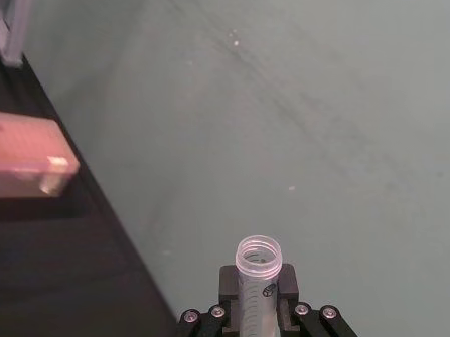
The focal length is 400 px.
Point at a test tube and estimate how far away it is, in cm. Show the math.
Location: (259, 261)
Edge pixels: (240, 296), (276, 296)
Size in the image = 276 − 240 = 36 px
Real size ≈ 1.4 cm
Distance = focal length × real size / size in the image = 400 × 1.4 / 36 = 15.6 cm
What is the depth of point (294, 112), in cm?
77.4
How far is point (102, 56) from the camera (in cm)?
114.7
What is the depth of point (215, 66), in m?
0.897
